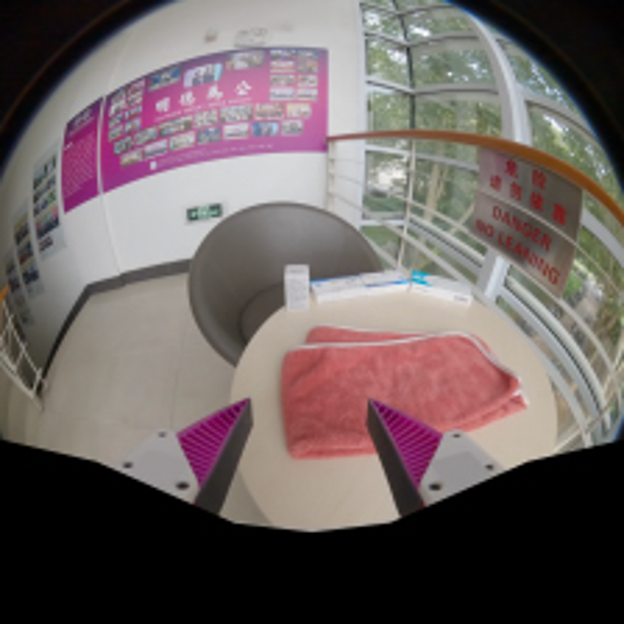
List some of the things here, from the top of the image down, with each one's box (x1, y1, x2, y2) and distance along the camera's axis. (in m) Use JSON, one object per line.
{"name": "gray round chair", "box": [189, 203, 382, 365], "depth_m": 0.983}
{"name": "green exit sign", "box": [187, 203, 223, 223], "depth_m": 1.971}
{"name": "small white box", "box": [284, 265, 309, 312], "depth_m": 0.432}
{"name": "small white box", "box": [410, 270, 474, 306], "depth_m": 0.519}
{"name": "small white box", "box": [362, 270, 410, 295], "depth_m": 0.518}
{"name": "small white box", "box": [312, 276, 368, 304], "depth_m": 0.499}
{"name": "red towel", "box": [281, 326, 526, 460], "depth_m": 0.298}

